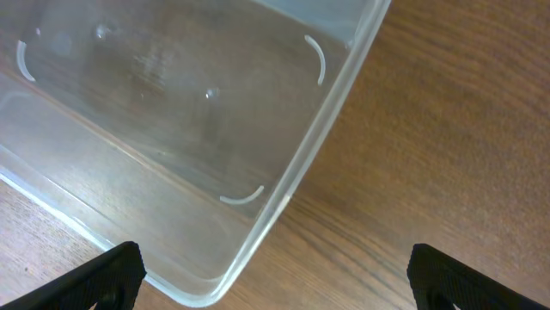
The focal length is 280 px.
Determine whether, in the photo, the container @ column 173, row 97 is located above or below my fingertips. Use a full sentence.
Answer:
The container @ column 173, row 97 appears above the fingertips in the photo.
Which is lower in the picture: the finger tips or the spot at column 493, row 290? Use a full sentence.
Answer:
In the picture, the spot at column 493, row 290 appears lower than the finger tips.
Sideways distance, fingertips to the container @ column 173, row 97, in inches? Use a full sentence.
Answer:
The lateral offset of the container @ column 173, row 97 from the gripper fingertips is 3.4 in left.
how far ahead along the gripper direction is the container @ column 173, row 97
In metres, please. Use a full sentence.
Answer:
Measured along the approach axis, the fingertips are short of the container @ column 173, row 97 by 0.166 m.
